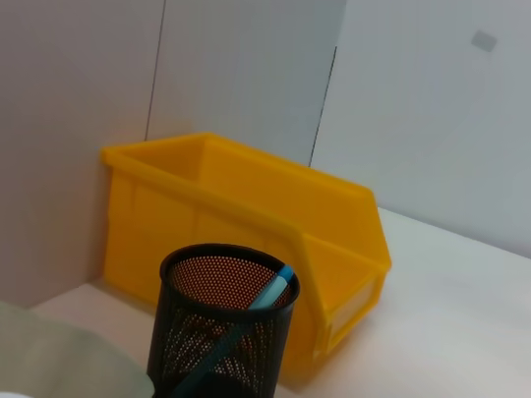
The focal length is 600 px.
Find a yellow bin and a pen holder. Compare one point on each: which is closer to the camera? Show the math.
Yellow bin: at (195, 189), depth ≈ 44.3 cm
Pen holder: at (210, 280), depth ≈ 39.2 cm
Comparison: 39.2 < 44.3
Closer: pen holder
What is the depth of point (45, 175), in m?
0.437
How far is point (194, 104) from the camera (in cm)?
58.1
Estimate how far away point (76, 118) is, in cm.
44.7
